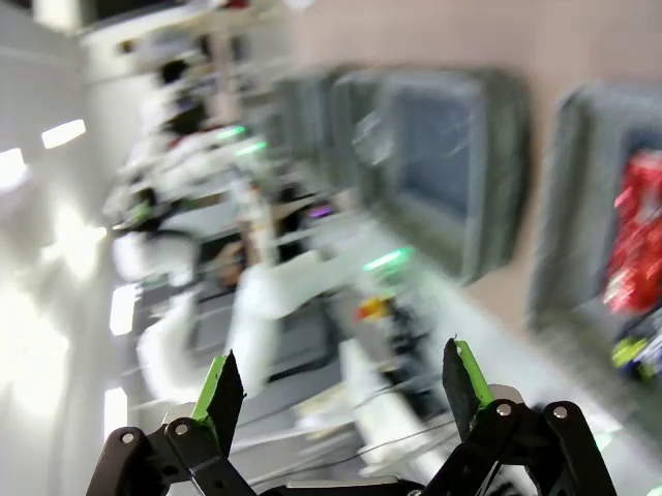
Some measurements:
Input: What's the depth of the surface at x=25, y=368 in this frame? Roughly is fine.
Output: Around 1.8 m
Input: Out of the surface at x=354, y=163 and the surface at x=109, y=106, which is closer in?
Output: The surface at x=354, y=163
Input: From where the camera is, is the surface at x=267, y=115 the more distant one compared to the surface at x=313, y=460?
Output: Nope
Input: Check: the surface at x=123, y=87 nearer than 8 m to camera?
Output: Yep
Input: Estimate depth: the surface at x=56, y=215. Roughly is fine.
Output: Around 3.1 m
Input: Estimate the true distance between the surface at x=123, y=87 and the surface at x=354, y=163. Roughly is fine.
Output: Around 6.4 m
